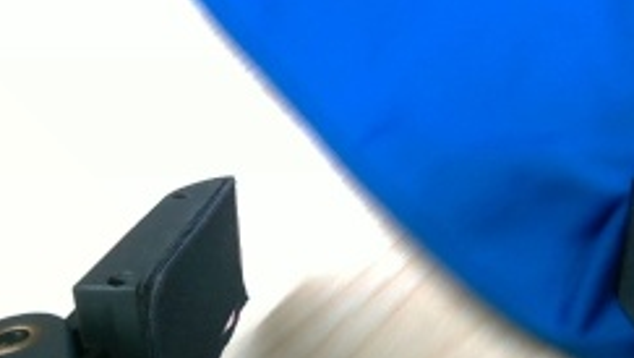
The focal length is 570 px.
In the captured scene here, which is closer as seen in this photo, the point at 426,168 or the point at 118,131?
the point at 426,168

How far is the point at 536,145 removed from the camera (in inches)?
4.54

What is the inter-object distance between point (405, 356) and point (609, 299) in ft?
0.125

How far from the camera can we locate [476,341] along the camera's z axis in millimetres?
104

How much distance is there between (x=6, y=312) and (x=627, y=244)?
0.123 metres

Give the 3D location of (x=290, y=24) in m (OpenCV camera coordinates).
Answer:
(-0.006, -0.039, 0.145)

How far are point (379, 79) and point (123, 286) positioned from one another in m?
0.083

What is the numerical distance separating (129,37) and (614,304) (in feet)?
0.429

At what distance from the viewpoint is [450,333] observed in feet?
0.347

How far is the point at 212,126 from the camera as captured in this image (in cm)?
13.6

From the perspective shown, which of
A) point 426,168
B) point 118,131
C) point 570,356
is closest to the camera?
point 570,356

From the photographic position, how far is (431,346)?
0.105 meters

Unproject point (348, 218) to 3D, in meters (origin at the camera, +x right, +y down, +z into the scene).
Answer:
(0.007, 0.008, 0.120)

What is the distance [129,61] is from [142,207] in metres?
0.042

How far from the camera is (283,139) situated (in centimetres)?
13.1

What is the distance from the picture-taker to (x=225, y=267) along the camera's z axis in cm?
9.1

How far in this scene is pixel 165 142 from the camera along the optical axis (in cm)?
13.7

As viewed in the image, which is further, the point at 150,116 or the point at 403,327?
the point at 150,116

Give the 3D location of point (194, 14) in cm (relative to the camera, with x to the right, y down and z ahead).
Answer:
(-3.1, -4.3, 15.3)

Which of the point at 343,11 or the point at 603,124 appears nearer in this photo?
the point at 603,124

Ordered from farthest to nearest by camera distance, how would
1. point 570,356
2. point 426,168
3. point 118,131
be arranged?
point 118,131, point 426,168, point 570,356

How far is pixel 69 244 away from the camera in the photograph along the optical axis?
0.428 feet

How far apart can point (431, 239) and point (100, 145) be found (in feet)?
0.267
